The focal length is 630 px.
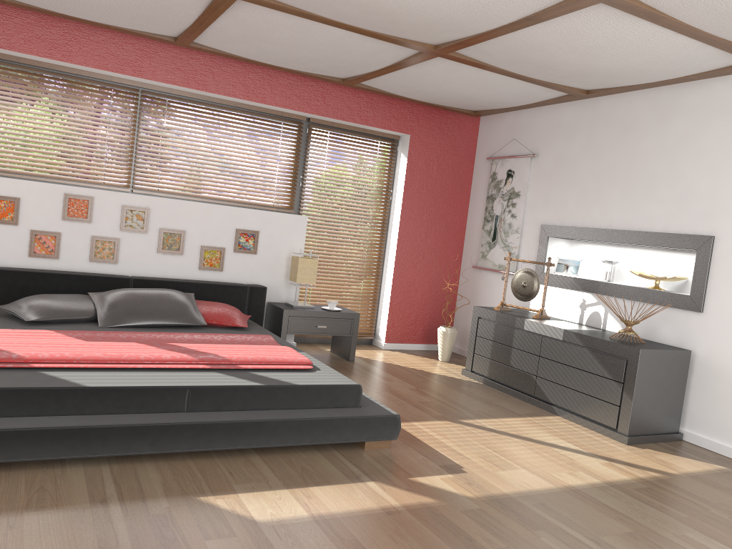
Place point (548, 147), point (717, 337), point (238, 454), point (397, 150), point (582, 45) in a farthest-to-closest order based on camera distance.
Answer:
1. point (397, 150)
2. point (548, 147)
3. point (717, 337)
4. point (582, 45)
5. point (238, 454)

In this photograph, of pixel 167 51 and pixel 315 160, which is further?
pixel 315 160

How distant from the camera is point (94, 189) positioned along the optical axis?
4.79 m

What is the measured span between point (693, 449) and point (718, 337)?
0.74 m

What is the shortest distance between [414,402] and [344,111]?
2798 millimetres

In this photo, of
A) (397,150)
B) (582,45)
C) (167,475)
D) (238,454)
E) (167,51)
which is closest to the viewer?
(167,475)

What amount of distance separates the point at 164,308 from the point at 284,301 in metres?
1.42

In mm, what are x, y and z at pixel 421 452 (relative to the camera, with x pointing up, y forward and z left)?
(-945, 3357, -293)

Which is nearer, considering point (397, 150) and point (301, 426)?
point (301, 426)

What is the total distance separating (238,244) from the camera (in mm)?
5344

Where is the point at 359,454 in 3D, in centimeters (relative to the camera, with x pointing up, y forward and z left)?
(-92, 321, 3)

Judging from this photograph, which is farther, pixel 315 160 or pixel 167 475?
pixel 315 160

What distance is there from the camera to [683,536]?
2703 mm

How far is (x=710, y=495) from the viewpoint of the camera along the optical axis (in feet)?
10.6

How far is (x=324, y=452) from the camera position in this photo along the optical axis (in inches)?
125

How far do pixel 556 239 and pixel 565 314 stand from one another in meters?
0.70

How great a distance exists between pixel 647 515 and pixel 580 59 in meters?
2.60

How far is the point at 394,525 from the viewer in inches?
97.7

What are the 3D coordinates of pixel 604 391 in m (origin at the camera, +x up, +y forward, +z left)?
(-0.77, 4.16, -1.57)

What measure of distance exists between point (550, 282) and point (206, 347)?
3.08 m

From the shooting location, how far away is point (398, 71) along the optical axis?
15.9 feet

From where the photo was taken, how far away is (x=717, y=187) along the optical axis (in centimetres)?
417

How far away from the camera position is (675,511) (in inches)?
117
